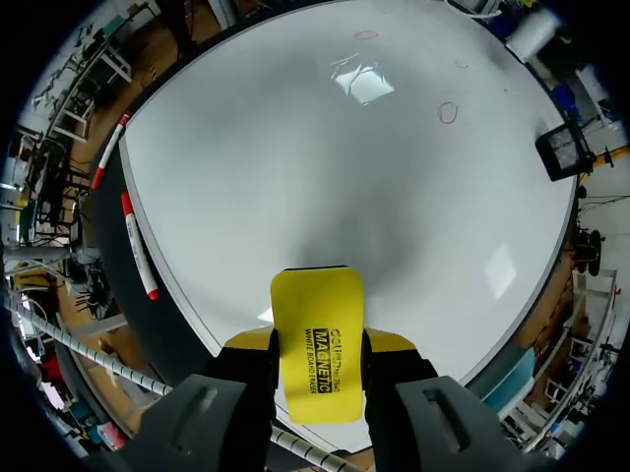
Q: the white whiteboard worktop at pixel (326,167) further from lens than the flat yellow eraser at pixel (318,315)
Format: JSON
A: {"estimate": true}
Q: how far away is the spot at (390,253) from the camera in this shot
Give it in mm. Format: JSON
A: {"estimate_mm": 167}
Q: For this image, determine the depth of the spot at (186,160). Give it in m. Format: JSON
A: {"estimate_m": 0.176}
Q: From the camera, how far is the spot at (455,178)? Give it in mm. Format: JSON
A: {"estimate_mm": 168}
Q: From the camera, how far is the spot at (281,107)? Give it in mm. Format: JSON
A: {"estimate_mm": 175}
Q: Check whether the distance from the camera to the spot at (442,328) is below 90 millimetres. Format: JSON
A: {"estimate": false}
